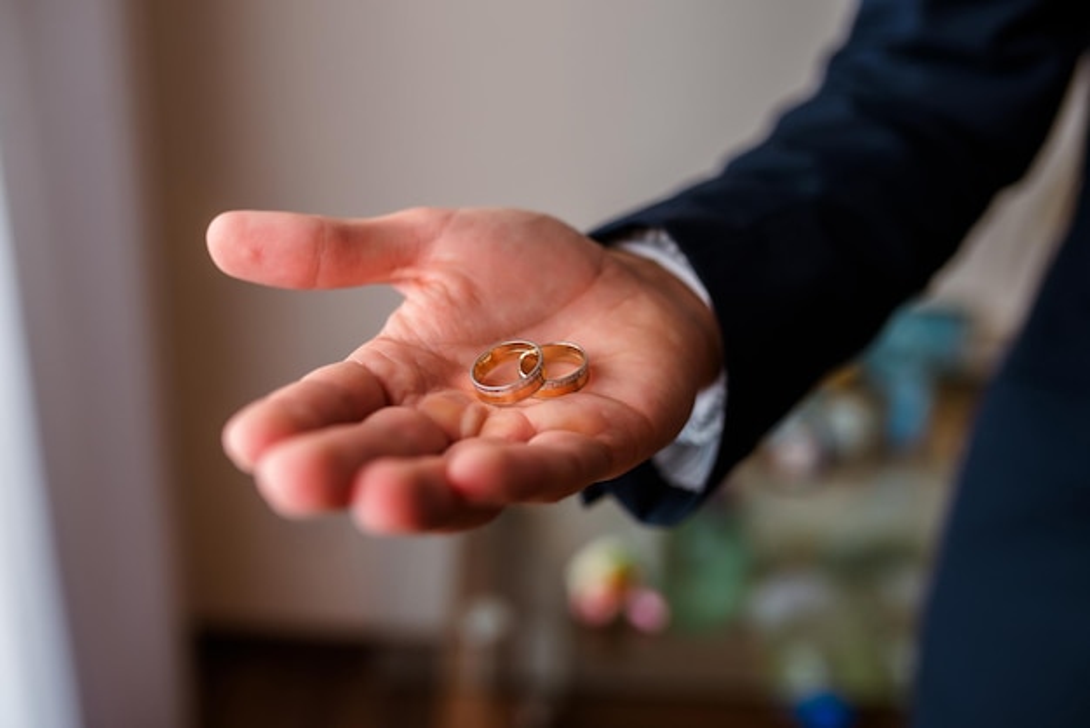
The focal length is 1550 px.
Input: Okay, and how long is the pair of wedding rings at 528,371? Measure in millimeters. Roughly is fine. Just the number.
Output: 36
